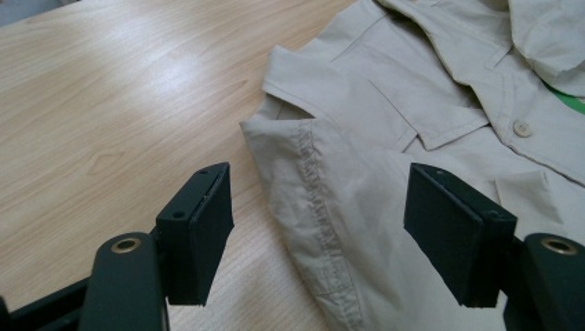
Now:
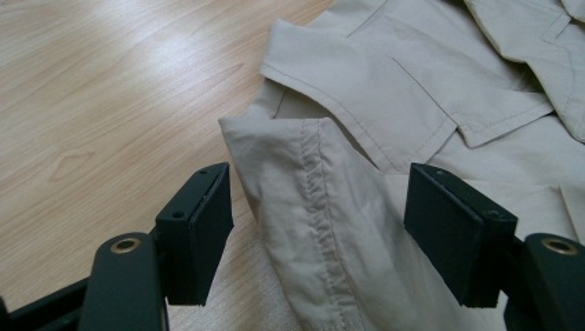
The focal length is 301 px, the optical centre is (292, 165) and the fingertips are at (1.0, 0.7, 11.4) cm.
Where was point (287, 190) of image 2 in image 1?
[291, 174]
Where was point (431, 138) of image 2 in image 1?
[397, 142]
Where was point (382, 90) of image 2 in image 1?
[360, 105]
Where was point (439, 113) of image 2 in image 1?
[403, 123]
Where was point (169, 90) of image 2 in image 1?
[184, 101]
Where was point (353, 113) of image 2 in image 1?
[338, 123]
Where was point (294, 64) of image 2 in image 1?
[290, 82]
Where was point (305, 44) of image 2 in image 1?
[299, 67]
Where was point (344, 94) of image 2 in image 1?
[330, 107]
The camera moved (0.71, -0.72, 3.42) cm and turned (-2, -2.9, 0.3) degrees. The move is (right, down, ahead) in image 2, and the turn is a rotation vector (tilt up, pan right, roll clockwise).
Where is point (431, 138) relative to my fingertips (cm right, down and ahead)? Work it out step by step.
Match in image 1: (397, 142)
Lens distortion: small
Without the rotation = (397, 142) rotated by (2, 2.9, -0.3) degrees = (415, 130)
Disparity in x = 415 - 431 = -16 px
Pixels from centre = 415 - 292 = 123 px
Depth = (focal length * move right - pixels from centre * move ahead) / disparity = (301 * 0.71 - 123 * 3.42) / (-16) = (213.71 - 420.66) / (-16) = -206.95 / (-16) = 12.9 cm
Right of the camera = (x - centre x) * depth / focal length = (431 - 292) * 12.9 / 301 = 6.0 cm
Down from the camera = (y - centre y) * depth / focal length = (138 - 165) * 12.9 / 301 = -1.2 cm
Offset = (right, down, depth) - fingertips = (6.0, -1.2, 12.9) - (1.0, 0.7, 11.4) = (5.0, -1.9, 1.5) cm
Would the fingertips close on that exact spot? no
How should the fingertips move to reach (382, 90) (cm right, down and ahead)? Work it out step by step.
Match in image 1: (360, 105)
Lens distortion: small
Without the rotation = (360, 105) rotated by (2, 2.9, -0.3) degrees = (376, 93)
Disparity in x = 376 - 382 = -6 px, too small to triangulate
Depth ≈ 13.0 cm
Right of the camera = (x - centre x) * depth / focal length = (382 - 292) * 13.0 / 301 = 3.9 cm
Down from the camera = (y - centre y) * depth / focal length = (90 - 165) * 13.0 / 301 = -3.2 cm
Offset = (right, down, depth) - fingertips = (3.9, -3.2, 13.0) - (1.0, 0.7, 11.4) = (2.9, -3.9, 1.6) cm
Would the fingertips close on that exact spot? no
